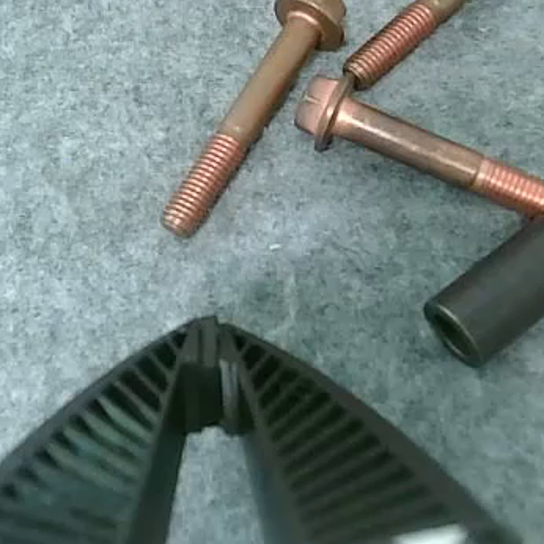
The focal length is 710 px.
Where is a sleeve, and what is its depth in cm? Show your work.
Position in the image: (510, 291)
Edges: (484, 256), (537, 321)
Size in pixels = sqrt((537 - 484)^2 + (321 - 256)^2) = 84 px
Physical size: about 1.7 cm
Distance from the camera = focal length * physical size / size in pixels = 710 * 1.7 / 84 = 14.4 cm
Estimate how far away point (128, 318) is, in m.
0.169
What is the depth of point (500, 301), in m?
0.149
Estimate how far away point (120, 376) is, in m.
0.110
